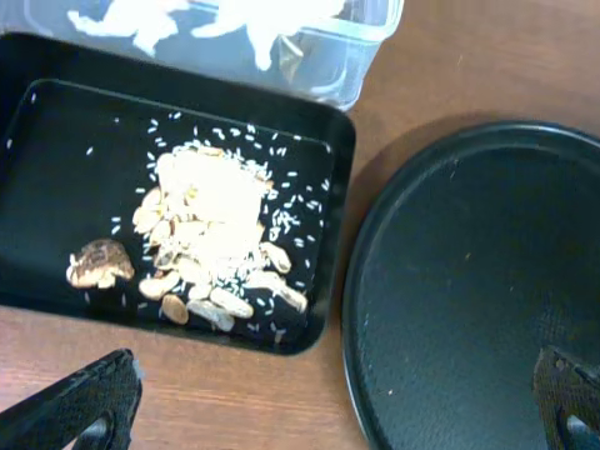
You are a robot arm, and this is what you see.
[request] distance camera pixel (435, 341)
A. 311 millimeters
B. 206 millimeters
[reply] A.
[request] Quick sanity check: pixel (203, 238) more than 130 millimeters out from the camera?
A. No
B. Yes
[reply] B.
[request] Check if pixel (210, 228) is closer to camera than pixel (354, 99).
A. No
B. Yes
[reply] B.
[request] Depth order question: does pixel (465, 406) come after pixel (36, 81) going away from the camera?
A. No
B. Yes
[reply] A.
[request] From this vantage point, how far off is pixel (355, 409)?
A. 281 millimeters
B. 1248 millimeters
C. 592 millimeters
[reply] A.
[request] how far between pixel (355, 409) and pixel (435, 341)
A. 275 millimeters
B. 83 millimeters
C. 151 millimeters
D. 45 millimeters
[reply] B.
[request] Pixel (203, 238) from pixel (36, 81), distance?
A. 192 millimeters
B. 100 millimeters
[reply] A.
